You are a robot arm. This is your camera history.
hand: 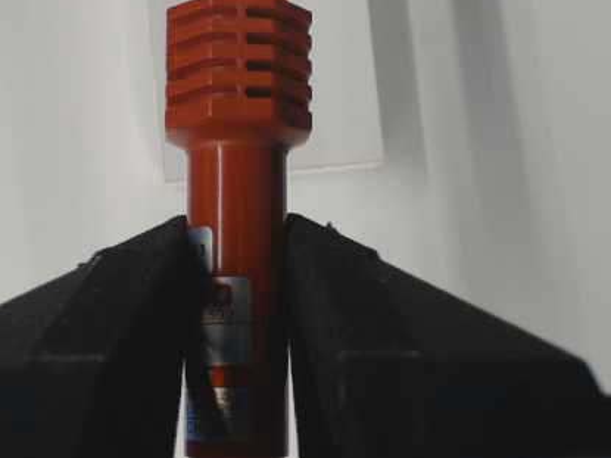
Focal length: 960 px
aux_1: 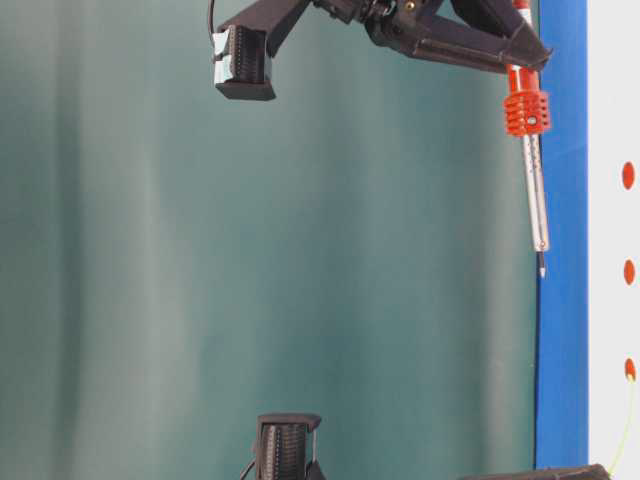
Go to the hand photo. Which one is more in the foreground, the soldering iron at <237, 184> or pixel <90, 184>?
soldering iron at <237, 184>
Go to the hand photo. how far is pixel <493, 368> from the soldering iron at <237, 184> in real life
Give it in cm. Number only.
7.6
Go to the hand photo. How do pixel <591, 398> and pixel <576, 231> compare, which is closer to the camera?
pixel <591, 398>
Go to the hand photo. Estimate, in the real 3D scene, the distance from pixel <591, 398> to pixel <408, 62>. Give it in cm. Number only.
18.5
